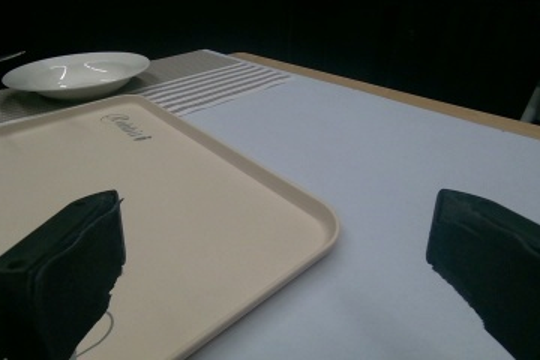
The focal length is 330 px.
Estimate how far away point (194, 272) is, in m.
0.210
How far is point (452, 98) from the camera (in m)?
1.506
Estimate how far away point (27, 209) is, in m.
0.268
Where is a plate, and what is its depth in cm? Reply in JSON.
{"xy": [69, 72], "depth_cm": 56.3}
